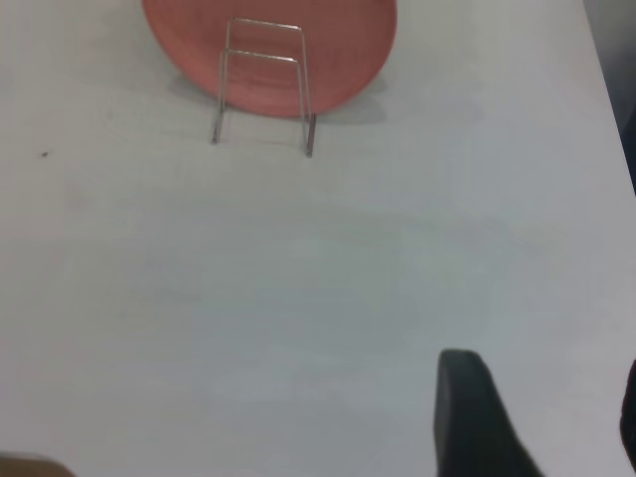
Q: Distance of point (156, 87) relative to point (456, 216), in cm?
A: That's roughly 30.0cm.
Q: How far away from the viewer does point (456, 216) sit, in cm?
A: It's 51.6cm away.
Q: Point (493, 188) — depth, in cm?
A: 53.4cm, roughly.
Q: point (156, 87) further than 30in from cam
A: no
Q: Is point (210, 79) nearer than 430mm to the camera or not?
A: no
